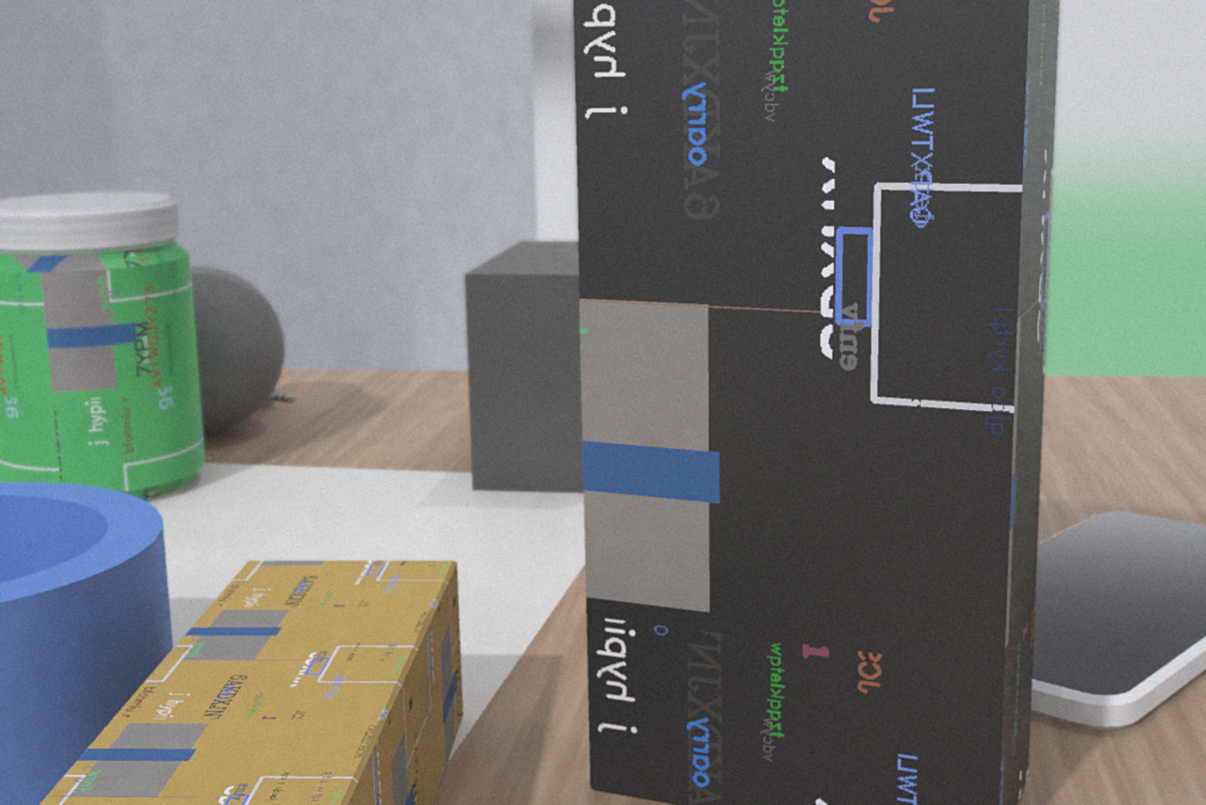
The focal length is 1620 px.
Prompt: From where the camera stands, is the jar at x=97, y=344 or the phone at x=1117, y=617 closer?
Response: the phone

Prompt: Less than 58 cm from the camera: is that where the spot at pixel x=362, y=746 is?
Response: yes

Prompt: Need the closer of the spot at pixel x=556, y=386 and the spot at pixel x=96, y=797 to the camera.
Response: the spot at pixel x=96, y=797

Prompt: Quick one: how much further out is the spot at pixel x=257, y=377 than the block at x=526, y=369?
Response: 8.6 cm

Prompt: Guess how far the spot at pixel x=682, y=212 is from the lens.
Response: 30.0 cm

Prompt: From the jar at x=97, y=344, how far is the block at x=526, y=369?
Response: 14.1 cm

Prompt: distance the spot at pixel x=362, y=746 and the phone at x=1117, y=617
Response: 21.7 cm

